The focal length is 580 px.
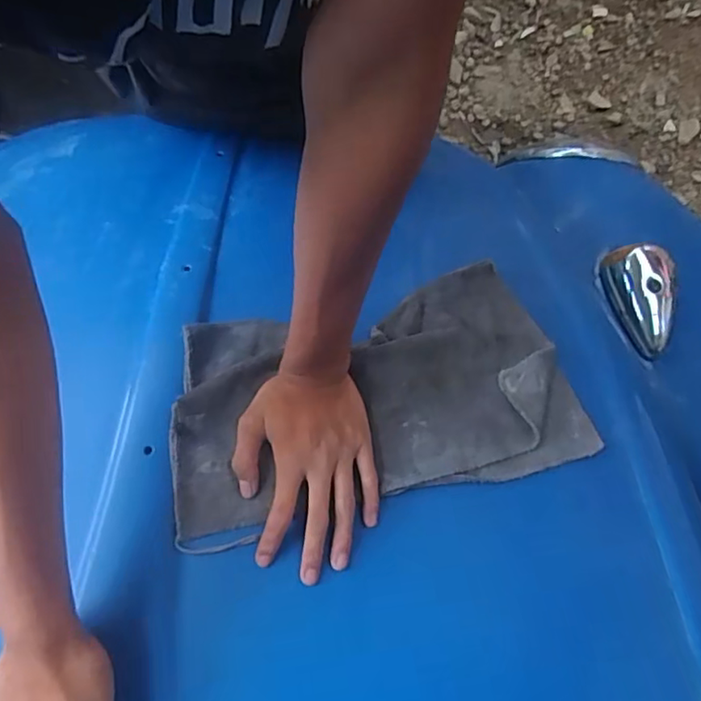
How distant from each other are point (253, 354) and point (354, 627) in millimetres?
253

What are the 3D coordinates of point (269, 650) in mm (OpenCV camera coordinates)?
(-66, 243, 471)

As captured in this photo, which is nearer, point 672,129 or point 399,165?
point 399,165

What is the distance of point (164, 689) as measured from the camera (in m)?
0.42

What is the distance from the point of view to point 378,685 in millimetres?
482

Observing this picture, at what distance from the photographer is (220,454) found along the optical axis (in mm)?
487

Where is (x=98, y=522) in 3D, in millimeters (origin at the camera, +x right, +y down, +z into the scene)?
(-203, 138, 468)

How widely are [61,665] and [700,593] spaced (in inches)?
19.37

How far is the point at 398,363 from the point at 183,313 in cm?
20.5

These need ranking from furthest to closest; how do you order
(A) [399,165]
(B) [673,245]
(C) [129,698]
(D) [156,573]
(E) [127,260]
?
(B) [673,245]
(E) [127,260]
(D) [156,573]
(C) [129,698]
(A) [399,165]

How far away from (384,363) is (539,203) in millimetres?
408

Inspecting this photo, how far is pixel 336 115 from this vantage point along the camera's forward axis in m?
0.31

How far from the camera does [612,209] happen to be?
2.691 ft

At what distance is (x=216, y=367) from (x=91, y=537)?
0.551 feet

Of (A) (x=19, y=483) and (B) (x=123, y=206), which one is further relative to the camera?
(B) (x=123, y=206)

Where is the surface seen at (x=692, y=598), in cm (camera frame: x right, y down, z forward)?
(28.3, 20.5, 48.3)

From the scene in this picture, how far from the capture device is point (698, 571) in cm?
50.0

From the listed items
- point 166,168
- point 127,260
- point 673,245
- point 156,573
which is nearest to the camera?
point 156,573

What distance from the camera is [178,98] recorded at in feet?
1.84

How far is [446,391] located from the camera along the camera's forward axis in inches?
20.41

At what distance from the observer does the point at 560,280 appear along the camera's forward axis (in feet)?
2.13

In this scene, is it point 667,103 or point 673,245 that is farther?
point 667,103

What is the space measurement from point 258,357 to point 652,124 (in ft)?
4.62
